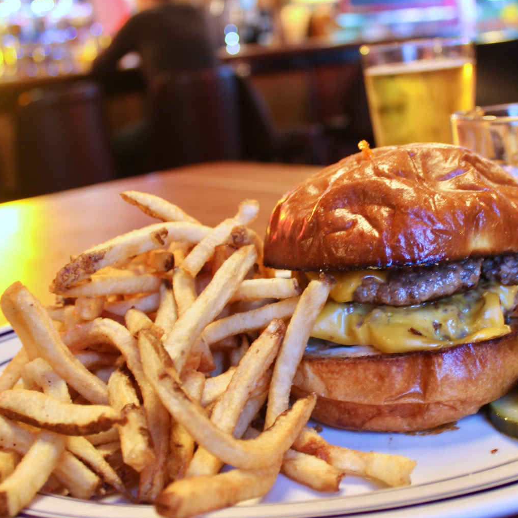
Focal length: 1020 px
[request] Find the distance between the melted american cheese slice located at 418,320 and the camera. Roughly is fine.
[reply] 41 centimeters
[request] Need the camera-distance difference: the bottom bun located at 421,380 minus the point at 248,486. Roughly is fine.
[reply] 7 centimeters
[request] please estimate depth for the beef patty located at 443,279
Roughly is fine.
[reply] 41 centimeters
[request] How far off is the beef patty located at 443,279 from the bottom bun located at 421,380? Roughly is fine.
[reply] 4 centimeters
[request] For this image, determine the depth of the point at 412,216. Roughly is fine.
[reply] 40 centimeters
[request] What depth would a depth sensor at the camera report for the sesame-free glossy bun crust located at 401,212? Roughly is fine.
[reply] 40 centimeters
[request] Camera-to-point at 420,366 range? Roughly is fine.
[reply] 41 centimeters
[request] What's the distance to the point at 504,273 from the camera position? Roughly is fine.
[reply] 43 centimeters
